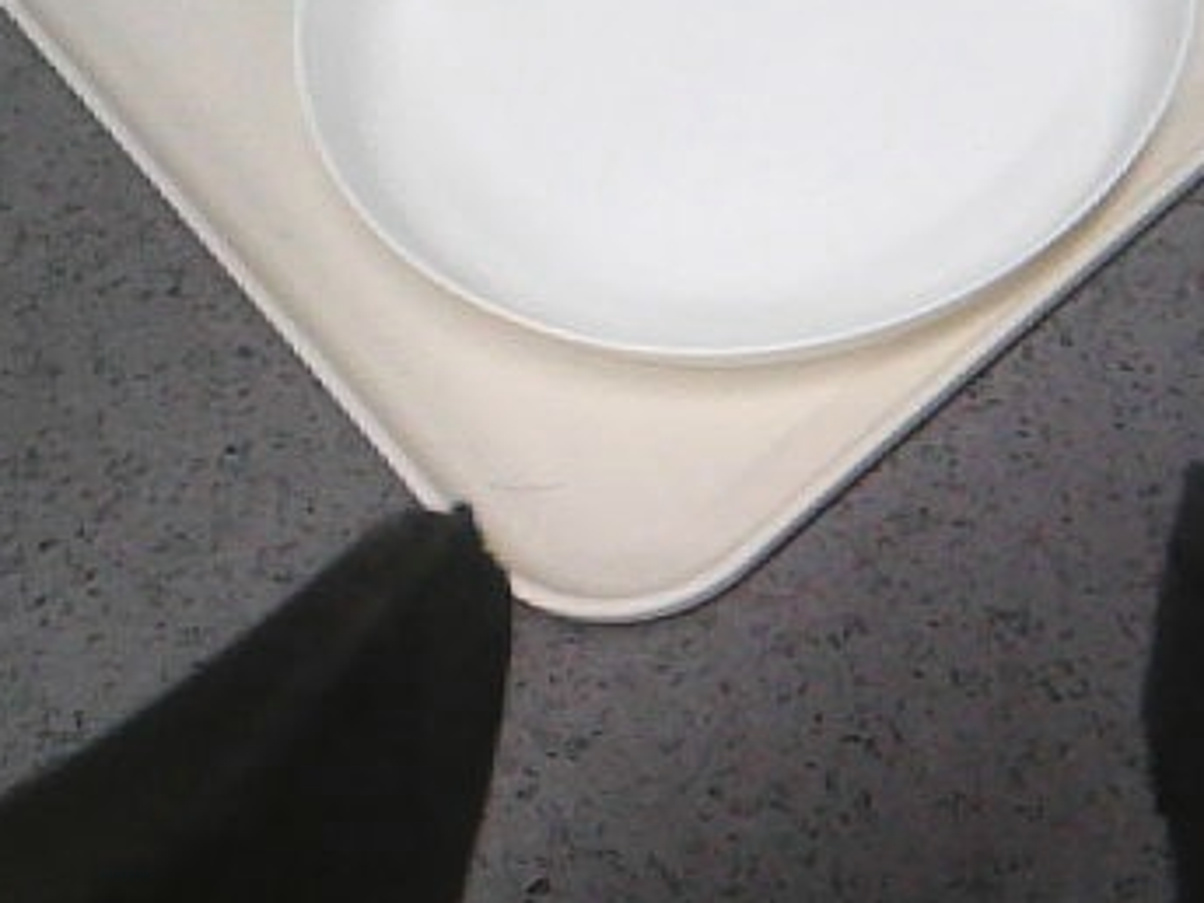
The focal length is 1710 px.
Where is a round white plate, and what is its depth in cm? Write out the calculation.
Pixel: (750, 5)
Opposite edges: (299, 10), (1191, 10)
Size in the image = 1191 - 299 = 892 px
True size ≈ 18.2 cm
Depth = focal length · true size / size in the image = 1710 · 18.2 / 892 = 34.9 cm
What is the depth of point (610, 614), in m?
0.290
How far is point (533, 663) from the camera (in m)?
0.297
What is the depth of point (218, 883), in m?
0.079
